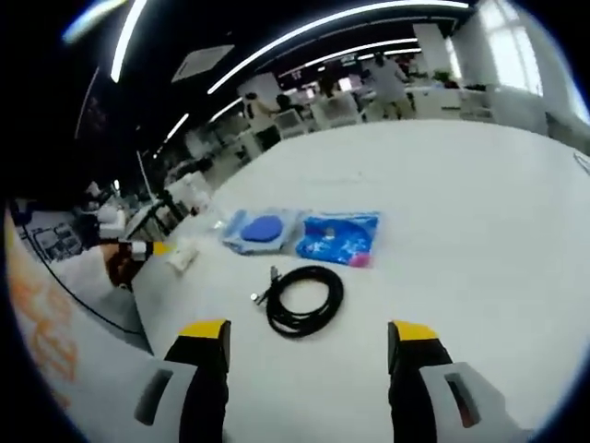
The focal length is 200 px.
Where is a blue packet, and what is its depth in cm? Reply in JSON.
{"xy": [306, 233], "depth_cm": 33.2}
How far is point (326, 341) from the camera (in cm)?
19.7
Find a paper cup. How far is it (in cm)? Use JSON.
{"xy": [184, 255], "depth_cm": 42.0}
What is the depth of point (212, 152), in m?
4.49
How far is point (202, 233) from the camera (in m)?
0.56
